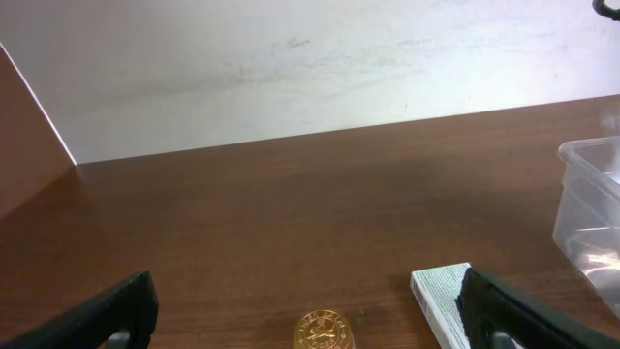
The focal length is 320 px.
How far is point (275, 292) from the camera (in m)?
0.304
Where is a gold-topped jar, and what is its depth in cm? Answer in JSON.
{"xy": [324, 329], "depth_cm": 20.7}
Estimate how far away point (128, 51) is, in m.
0.551
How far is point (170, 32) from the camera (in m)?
0.534
